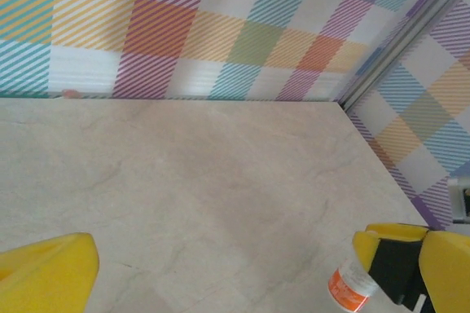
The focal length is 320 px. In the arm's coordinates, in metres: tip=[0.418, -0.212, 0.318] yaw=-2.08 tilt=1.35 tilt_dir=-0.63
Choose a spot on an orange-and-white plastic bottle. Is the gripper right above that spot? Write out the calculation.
Orange-and-white plastic bottle: pixel (352, 287)
Going straight down, the gripper lands: below the picture
Offset right in the picture: about 0.202 m
Offset up in the picture: about 0.094 m
Picture right, in the arm's axes = (cos(yaw), sin(yaw)) = (cos(-2.08), sin(-2.08)) = (-0.487, -0.873)
Picture up, in the arm's axes = (-sin(yaw), cos(yaw)) = (0.873, -0.487)
Move = offset right * picture right + offset up * picture up = 0.202 * (-0.487, -0.873) + 0.094 * (0.873, -0.487) = (-0.016, -0.222) m
Goal = tip + move = (0.418, -0.212) + (-0.016, -0.222) = (0.402, -0.434) m
Length of the move = sqrt((-0.016)^2 + (-0.222)^2) = 0.223 m
Lined up (within 0.02 m)? 0.223 >= 0.02, so no
